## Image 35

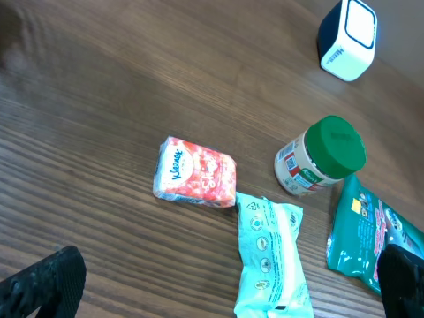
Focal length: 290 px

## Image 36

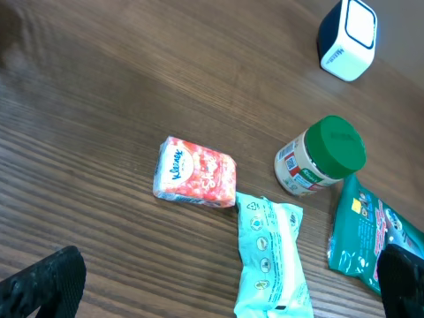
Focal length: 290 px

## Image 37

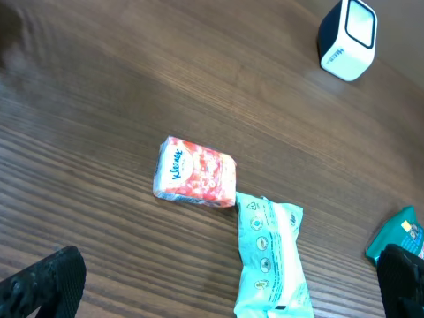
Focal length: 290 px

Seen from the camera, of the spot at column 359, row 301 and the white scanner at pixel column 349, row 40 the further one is the white scanner at pixel column 349, row 40.
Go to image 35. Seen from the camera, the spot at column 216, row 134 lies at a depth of 0.332 m.
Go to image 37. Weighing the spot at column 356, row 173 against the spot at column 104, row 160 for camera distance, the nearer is the spot at column 104, row 160.
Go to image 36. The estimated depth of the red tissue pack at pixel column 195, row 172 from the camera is 0.259 m.
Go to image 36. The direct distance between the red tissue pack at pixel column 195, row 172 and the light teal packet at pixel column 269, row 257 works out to 0.099 m.
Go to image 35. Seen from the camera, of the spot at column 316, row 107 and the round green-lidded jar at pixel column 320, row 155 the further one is the spot at column 316, row 107.
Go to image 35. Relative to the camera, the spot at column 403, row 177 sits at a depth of 0.473 m.
